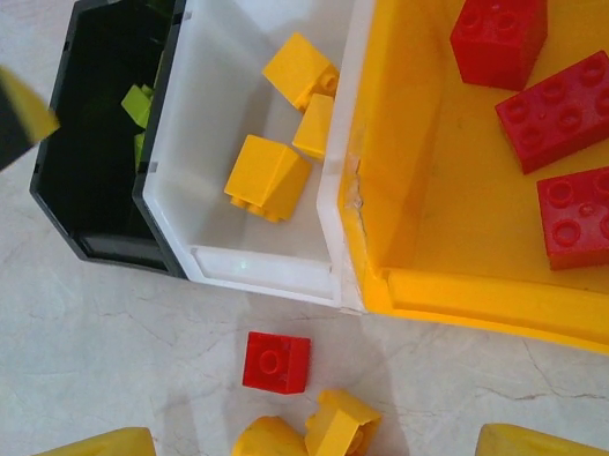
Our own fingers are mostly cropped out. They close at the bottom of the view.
Q1. Are you pointing at the orange-yellow bin seen at [439, 204] closely enough that the miss is under 2.7 cm? Reply YES or NO.
A1. NO

Q2. What is the depth gap between the gripper fingertips and the orange-yellow bin seen at [439, 204], along the approach direction only?
A2. 16.4 cm

